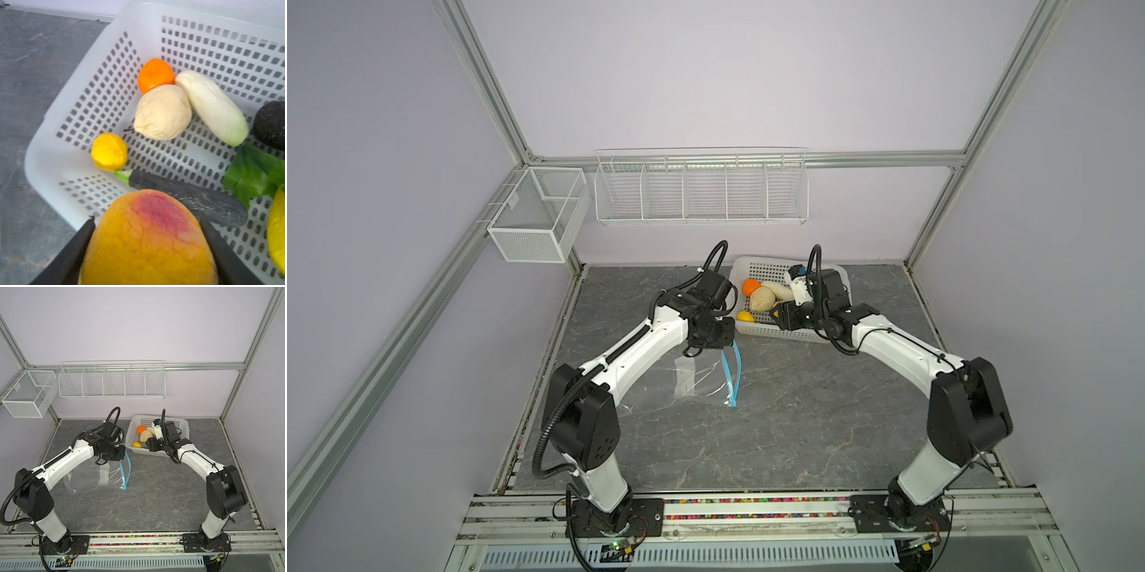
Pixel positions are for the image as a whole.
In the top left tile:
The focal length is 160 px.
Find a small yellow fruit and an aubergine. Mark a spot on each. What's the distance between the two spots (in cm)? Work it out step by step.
Small yellow fruit: pixel (109, 151), depth ≈ 21.5 cm
Aubergine: pixel (187, 197), depth ≈ 19.5 cm
Offset in the image plane ≈ 11.1 cm
Depth offset = 21.5 - 19.5 = 2.0 cm
Distance = √(offset in the image plane² + depth offset²) = √(11.1² + 2.0²) = 11.3 cm
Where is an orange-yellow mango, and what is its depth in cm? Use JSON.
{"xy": [147, 246], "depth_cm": 5.8}
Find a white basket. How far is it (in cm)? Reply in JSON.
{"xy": [53, 158], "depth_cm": 19.3}
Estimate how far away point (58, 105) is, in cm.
19.2
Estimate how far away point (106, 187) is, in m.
0.22
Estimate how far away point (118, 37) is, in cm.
21.8
